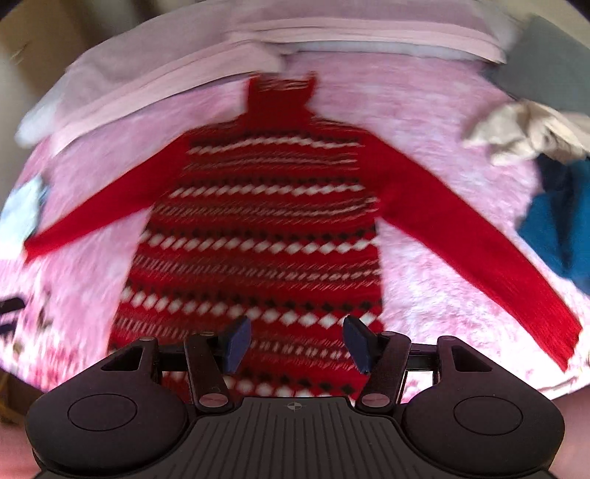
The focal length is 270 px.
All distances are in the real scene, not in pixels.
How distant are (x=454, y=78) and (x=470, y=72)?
0.08 metres

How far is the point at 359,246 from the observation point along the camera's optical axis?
0.32m

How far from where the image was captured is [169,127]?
0.47 meters

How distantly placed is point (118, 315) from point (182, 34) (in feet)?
2.01

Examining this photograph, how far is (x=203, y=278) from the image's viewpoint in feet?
1.10

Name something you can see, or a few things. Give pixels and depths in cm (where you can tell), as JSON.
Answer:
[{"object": "teal blue garment", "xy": [556, 220]}, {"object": "fluffy pink floral blanket", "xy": [435, 122], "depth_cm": 40.1}, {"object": "pale pink folded quilt", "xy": [332, 33], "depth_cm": 48.1}, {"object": "crumpled cream garment", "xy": [527, 133]}, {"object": "red knitted turtleneck sweater", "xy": [254, 235], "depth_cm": 34.8}]

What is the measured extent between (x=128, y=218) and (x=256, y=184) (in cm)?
23.1

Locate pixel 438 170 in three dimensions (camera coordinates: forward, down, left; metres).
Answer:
(0.363, -0.132, -0.219)

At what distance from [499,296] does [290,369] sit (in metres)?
0.28

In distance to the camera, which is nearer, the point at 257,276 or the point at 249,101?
the point at 257,276

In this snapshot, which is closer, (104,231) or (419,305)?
(419,305)

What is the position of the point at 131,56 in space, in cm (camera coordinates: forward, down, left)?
(45.1, -50.1, 41.0)

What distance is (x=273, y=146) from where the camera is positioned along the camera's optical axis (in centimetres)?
40.2

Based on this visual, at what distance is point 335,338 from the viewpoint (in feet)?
0.96

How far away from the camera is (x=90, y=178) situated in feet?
1.51

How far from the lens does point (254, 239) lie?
346 millimetres

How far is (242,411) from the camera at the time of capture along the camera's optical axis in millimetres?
53

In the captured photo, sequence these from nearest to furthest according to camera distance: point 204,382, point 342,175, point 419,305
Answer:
point 204,382
point 419,305
point 342,175
